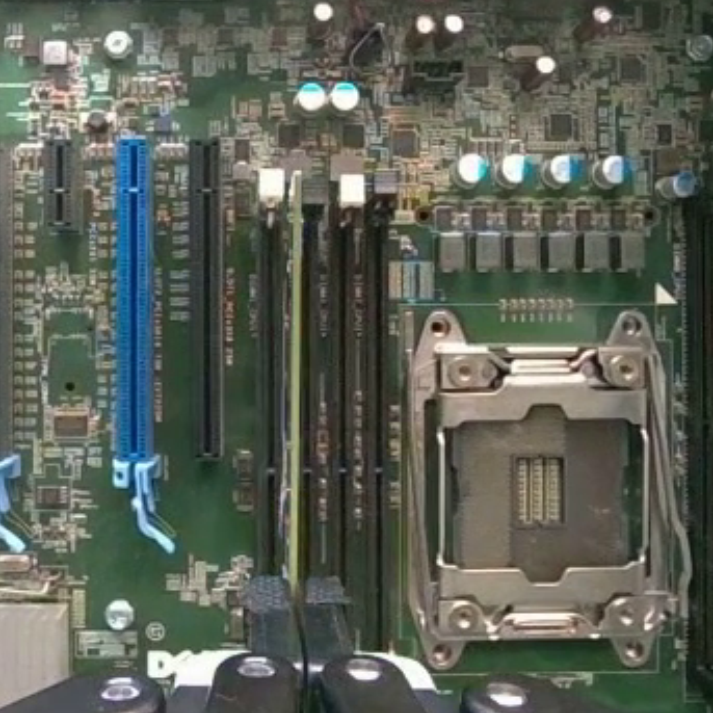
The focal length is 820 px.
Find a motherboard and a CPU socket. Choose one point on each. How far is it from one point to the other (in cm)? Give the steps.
Motherboard: pixel (431, 304), depth ≈ 23.9 cm
CPU socket: pixel (541, 508), depth ≈ 23.6 cm
Gap across the image ≈ 6.7 cm
Depth gap = 23.9 - 23.6 = 0.3 cm
Straight-line distance = √(gap across the image² + depth gap²) = √(6.7² + 0.3²) = 6.7 cm
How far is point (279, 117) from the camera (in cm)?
23.9
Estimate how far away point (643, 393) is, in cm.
23.2
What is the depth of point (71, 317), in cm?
23.8
